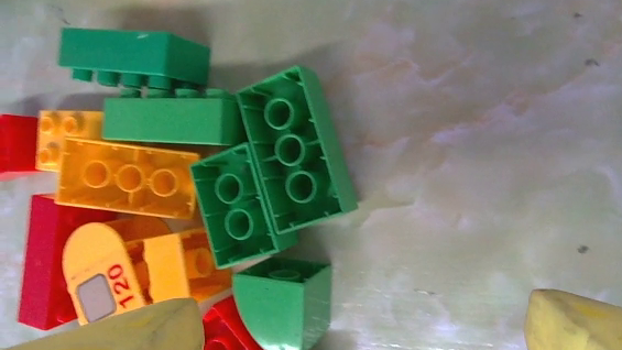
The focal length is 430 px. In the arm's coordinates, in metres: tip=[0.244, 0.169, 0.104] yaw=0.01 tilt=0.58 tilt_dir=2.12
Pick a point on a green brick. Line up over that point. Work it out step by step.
Green brick: pixel (282, 294)
Spot straight below the gripper: (432, 243)
Error right in the image ≈ -0.053 m
Error up in the image ≈ -0.015 m
Image right, in the arm's axes = (cos(yaw), sin(yaw)) = (cos(0.01), sin(0.01)) = (1.000, 0.010)
Image up, in the arm's axes = (-sin(yaw), cos(yaw)) = (-0.010, 1.000)
Move = error right · image right + error up · image up = -0.053 · (1.000, 0.010) + (-0.015) · (-0.010, 1.000) = (-0.053, -0.016) m
Target = tip + move = (0.244, 0.169) + (-0.053, -0.016) = (0.191, 0.153) m
Distance to move = √((-0.053)² + (-0.016)²) = 0.055 m
Lined up already (within 0.02 m)? 0.055 ≥ 0.02, so no
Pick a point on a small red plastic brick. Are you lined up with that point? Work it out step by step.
Small red plastic brick: pixel (45, 301)
Spot straight below the gripper: (432, 243)
Error right in the image ≈ -0.179 m
Error up in the image ≈ -0.027 m
Image right, in the arm's axes = (cos(yaw), sin(yaw)) = (cos(0.01), sin(0.01)) = (1.000, 0.010)
Image up, in the arm's axes = (-sin(yaw), cos(yaw)) = (-0.010, 1.000)
Move = error right · image right + error up · image up = -0.179 · (1.000, 0.010) + (-0.027) · (-0.010, 1.000) = (-0.179, -0.029) m
Target = tip + move = (0.244, 0.169) + (-0.179, -0.029) = (0.065, 0.140) m
Distance to move = √((-0.179)² + (-0.029)²) = 0.181 m
Lined up (within 0.02 m)? 0.181 ≥ 0.02, so no
